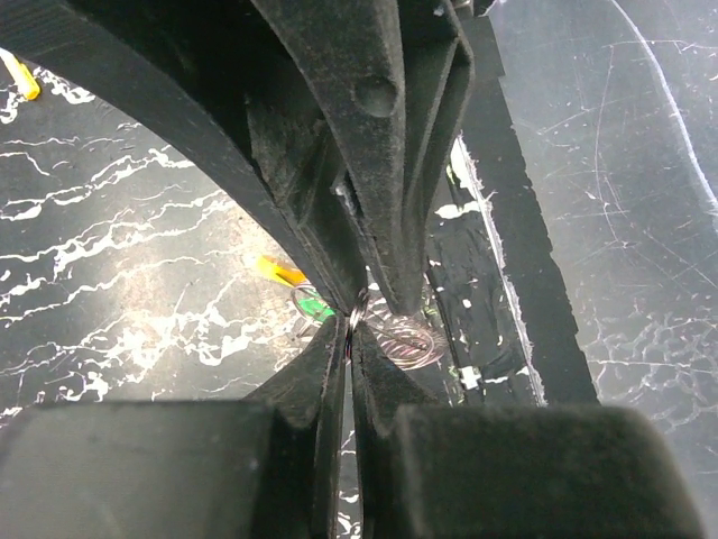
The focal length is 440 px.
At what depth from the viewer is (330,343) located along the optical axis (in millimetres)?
117

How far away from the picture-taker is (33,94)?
0.42 metres

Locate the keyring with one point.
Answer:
[404, 339]

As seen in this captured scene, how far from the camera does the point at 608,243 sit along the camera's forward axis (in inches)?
16.58

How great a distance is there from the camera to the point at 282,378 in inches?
3.62

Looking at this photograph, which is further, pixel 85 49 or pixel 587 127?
pixel 587 127

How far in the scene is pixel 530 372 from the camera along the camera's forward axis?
41.4cm

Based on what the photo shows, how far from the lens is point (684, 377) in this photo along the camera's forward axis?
414 millimetres

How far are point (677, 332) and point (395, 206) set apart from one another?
0.44 m

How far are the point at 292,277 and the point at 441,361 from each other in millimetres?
162

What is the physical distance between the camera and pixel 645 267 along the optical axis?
16.55 inches

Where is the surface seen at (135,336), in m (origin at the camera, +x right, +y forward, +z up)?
(-0.205, 0.415, -0.061)

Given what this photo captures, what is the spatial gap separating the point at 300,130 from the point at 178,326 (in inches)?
13.42

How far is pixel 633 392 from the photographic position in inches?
16.24

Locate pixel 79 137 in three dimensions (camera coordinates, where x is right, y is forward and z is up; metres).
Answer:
(-0.266, 0.426, 0.132)

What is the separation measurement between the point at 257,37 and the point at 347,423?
0.36 metres

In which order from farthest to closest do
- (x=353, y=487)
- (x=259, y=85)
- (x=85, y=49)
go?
(x=353, y=487), (x=259, y=85), (x=85, y=49)
